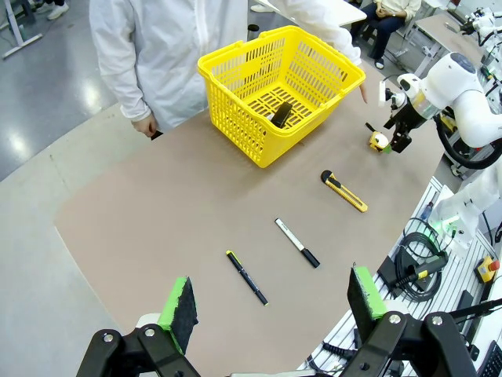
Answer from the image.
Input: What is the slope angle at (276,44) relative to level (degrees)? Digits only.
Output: 84
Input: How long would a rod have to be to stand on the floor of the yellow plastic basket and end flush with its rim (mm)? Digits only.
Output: 183
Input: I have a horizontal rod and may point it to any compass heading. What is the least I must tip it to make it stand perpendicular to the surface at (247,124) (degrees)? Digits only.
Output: 8
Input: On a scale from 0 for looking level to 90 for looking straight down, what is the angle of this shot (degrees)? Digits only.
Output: 60
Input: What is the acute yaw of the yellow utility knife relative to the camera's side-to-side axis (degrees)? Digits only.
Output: 43
